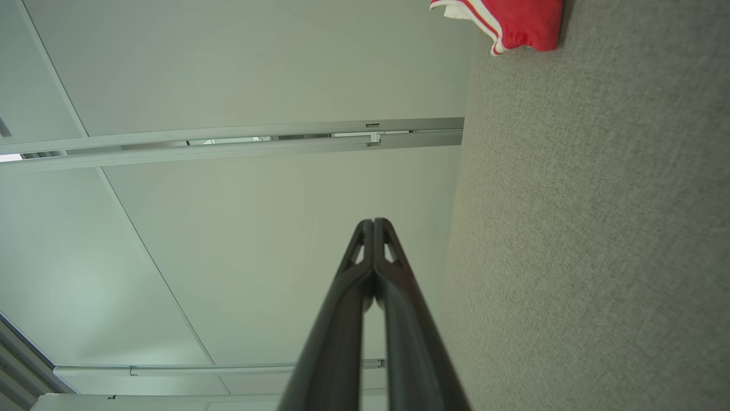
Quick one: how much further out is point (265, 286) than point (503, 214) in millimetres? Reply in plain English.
The difference in camera distance, point (265, 286) minus point (503, 214), is 398 mm.
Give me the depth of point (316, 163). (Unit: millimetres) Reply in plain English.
The depth at point (316, 163) is 518 mm.
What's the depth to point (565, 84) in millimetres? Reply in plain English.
The depth at point (565, 84) is 154 mm.
